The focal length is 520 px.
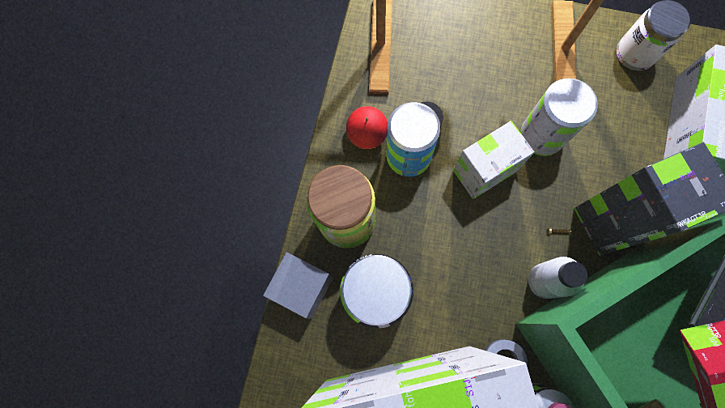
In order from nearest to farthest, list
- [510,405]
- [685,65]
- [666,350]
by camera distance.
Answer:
[510,405] → [666,350] → [685,65]

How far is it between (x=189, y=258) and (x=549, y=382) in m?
1.092

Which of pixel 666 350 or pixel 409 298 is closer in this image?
pixel 409 298

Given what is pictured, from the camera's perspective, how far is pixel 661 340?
2.274ft

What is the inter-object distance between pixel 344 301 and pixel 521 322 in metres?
0.246

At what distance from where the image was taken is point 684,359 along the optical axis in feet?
2.253

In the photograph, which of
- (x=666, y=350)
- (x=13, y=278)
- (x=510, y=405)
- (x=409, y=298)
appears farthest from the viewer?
(x=13, y=278)

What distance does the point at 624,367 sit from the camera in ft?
2.254

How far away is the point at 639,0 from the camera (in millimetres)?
1616

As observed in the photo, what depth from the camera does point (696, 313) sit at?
0.616 meters

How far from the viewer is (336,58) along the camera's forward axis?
80.2 centimetres

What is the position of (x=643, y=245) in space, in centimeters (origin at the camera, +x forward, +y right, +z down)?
(70.2, 38.1, 5.6)

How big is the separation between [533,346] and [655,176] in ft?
0.900

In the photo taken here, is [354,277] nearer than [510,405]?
No

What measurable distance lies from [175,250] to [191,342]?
263 mm

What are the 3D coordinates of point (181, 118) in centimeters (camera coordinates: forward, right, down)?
(158.0, -55.2, -26.0)

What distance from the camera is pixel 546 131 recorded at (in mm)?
678

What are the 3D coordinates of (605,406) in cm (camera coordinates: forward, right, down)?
(54.1, 25.4, 21.2)

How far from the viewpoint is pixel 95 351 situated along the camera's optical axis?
1.437 meters

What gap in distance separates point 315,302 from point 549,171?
0.383 metres

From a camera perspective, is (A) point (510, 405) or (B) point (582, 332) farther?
(B) point (582, 332)

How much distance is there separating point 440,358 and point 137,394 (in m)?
1.103

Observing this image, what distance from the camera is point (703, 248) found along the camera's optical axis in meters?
0.718
